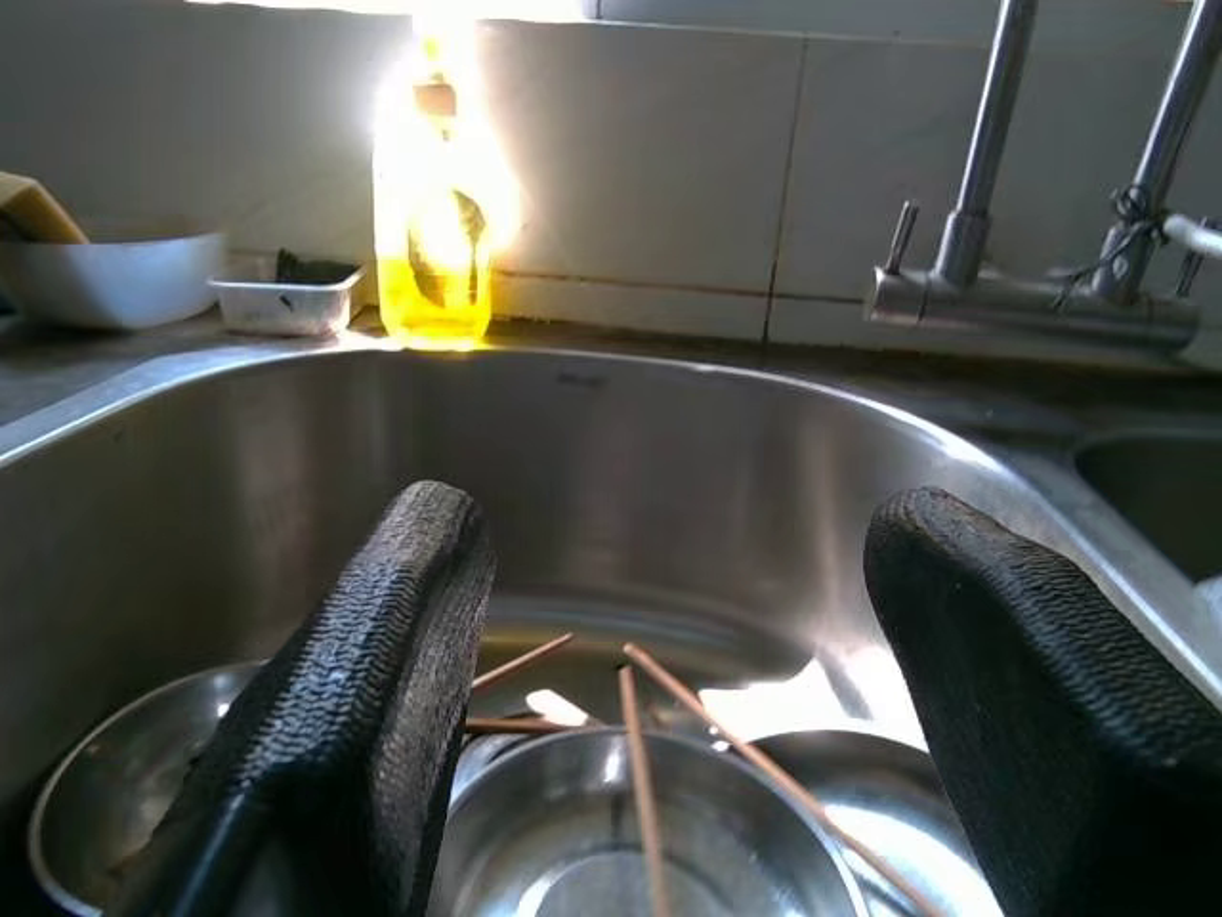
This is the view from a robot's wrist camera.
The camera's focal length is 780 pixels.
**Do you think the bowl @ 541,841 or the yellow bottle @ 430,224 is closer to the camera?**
The bowl

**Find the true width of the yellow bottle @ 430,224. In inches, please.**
Roughly 2.6 in

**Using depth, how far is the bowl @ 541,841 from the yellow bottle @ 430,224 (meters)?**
Roughly 0.349 m

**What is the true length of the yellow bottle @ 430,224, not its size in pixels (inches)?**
Roughly 7.5 in

